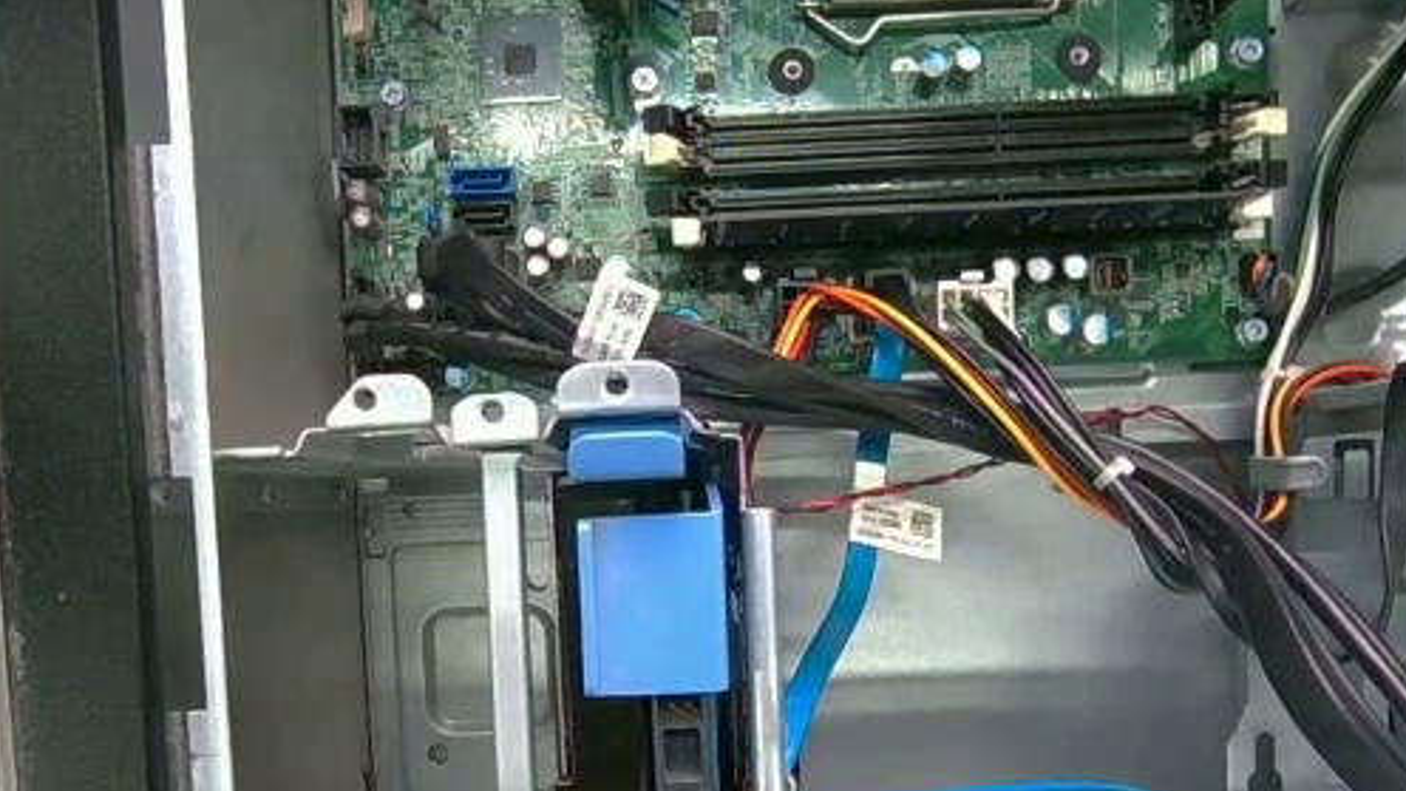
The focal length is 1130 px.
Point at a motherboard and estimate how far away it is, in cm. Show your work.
Pixel: (755, 80)
Edge pixels: (341, 111), (1279, 111)
Size in pixels = 1279 − 341 = 938 px
Actual size ≈ 23.9 cm
Depth = focal length × actual size ÷ size in pixels = 1130 × 23.9 ÷ 938 = 28.8 cm
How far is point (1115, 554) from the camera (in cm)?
31.7
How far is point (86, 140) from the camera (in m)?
0.144
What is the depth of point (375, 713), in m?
0.314
